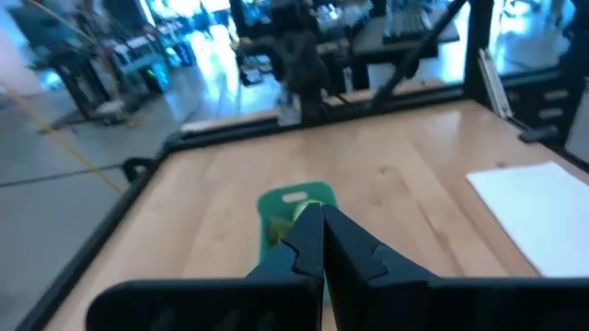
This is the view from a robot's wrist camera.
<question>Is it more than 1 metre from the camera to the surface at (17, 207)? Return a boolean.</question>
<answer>true</answer>
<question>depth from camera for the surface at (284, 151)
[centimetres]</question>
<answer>The depth is 62.4 centimetres.</answer>
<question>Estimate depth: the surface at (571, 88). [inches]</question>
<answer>That's 25.6 inches.</answer>
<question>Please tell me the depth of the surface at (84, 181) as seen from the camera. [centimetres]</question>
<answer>Its depth is about 258.8 centimetres.</answer>
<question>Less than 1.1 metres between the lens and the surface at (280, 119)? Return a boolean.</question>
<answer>true</answer>
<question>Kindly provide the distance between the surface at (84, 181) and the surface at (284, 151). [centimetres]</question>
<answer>Roughly 269.6 centimetres in a straight line.</answer>
